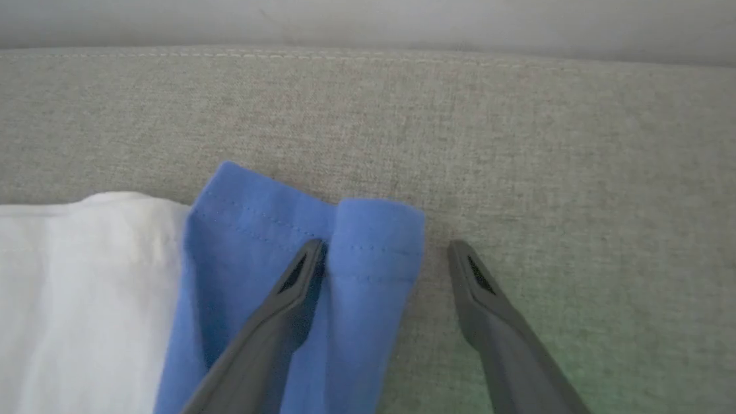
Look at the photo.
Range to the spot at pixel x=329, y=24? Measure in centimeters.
23.6 centimeters
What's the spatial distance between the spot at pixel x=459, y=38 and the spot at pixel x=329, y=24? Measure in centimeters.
9.4 centimeters
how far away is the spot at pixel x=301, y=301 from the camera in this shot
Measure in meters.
0.086 meters
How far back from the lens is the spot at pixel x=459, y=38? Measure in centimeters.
23.2 centimeters
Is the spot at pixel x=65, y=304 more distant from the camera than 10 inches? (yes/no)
no
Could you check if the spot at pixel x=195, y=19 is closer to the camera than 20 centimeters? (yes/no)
no
